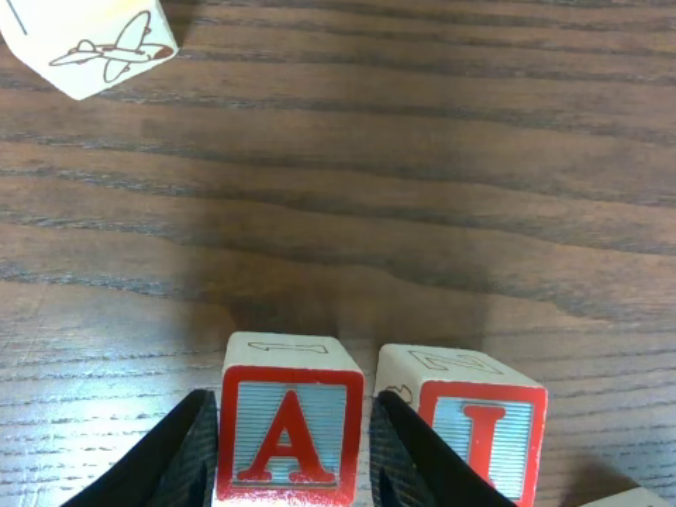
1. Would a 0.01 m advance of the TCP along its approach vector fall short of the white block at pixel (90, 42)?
Yes
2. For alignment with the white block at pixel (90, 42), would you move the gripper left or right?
Left
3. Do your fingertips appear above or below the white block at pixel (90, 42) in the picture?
Below
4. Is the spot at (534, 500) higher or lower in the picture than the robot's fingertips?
Lower
